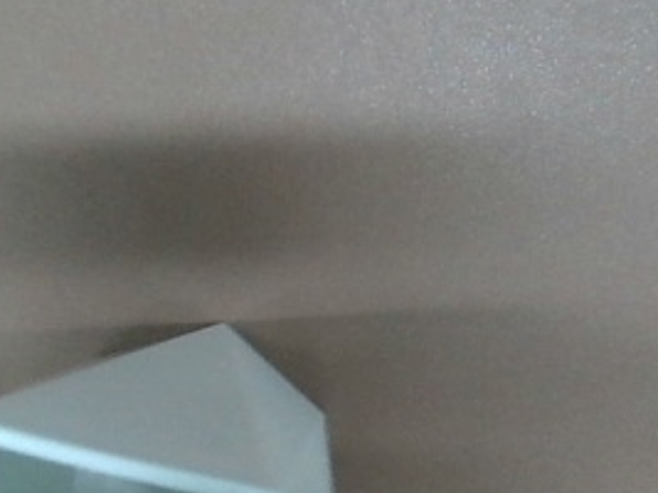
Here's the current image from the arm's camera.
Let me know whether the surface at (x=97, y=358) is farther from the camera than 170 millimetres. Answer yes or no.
Yes.
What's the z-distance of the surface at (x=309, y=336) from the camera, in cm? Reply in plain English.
The distance from the camera to the surface at (x=309, y=336) is 22.0 centimetres.
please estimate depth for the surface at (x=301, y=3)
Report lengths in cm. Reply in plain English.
Seen from the camera, the surface at (x=301, y=3) lies at a depth of 20.9 centimetres.
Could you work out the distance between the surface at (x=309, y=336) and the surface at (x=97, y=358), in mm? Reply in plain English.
Going straight from the surface at (x=309, y=336) to the surface at (x=97, y=358) covers 49 millimetres.
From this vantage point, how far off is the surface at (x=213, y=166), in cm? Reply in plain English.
The distance between the lens and the surface at (x=213, y=166) is 21.6 centimetres.
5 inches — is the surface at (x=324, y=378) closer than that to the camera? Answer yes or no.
No.
